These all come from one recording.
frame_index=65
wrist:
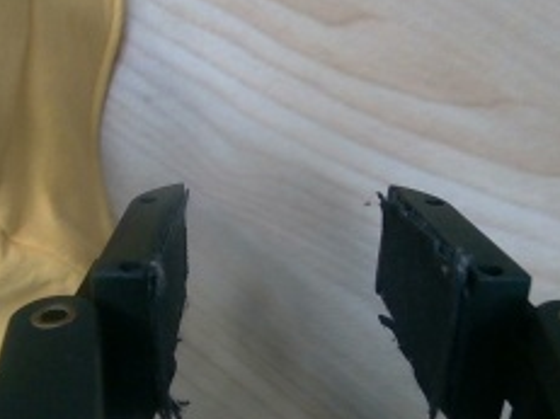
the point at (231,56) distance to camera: 16.4 centimeters
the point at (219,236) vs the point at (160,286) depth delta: 6.8 centimeters
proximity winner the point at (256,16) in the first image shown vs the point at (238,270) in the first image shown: the point at (238,270) in the first image shown
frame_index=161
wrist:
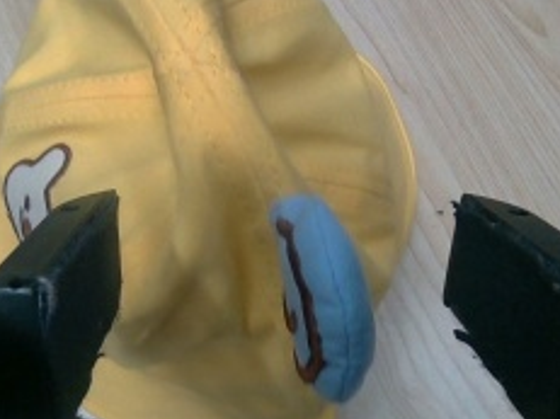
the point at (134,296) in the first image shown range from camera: 7.2 centimeters
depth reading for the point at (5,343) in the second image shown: 6.6 centimeters
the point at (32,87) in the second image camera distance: 16.1 centimeters
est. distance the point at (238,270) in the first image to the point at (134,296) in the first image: 7.1 centimeters
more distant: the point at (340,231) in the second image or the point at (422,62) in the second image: the point at (422,62) in the second image
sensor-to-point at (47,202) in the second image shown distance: 15.2 centimeters
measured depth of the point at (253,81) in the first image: 16.3 centimeters
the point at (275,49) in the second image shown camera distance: 15.9 centimeters
